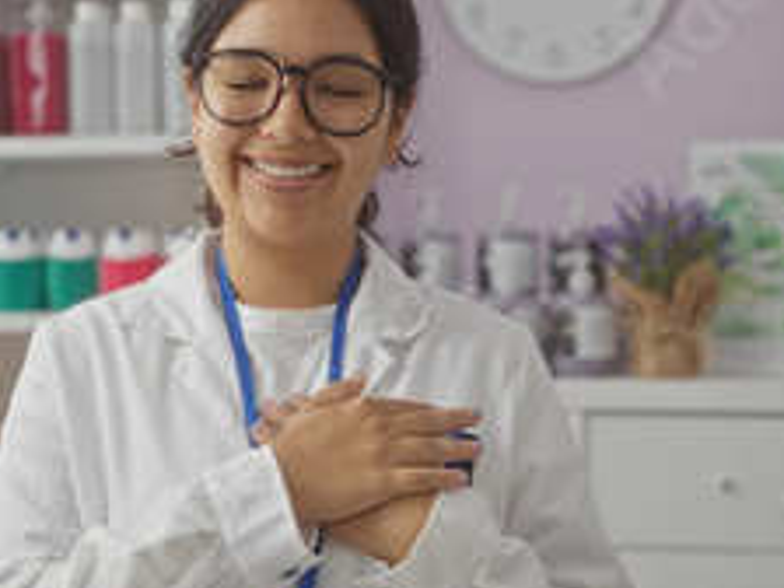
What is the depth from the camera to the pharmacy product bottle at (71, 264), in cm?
254.1
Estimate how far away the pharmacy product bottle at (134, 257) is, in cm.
251.2
